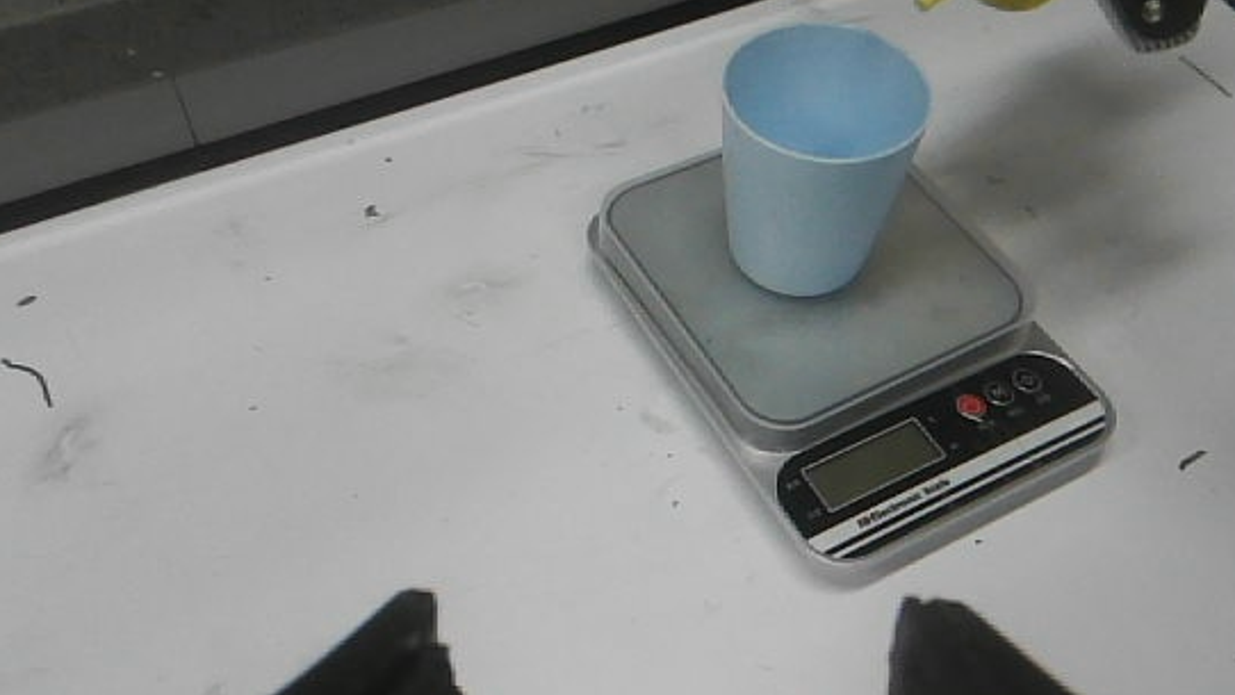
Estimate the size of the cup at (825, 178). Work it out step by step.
Physical size: about 9.9 cm
Endpoints: (825, 26), (825, 292)
Size in the image = 292 - 26 = 266 px
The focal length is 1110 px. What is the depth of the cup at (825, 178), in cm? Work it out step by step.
Depth = focal length * physical size / size in the image = 1110 * 9.9 / 266 = 41.3 cm
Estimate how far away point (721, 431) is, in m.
0.432
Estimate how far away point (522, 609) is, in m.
0.403
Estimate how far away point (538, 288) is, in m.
0.495
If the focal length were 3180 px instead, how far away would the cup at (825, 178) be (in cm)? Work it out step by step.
Depth = focal length * physical size / size in the image = 3180 * 9.9 / 266 = 118.4 cm
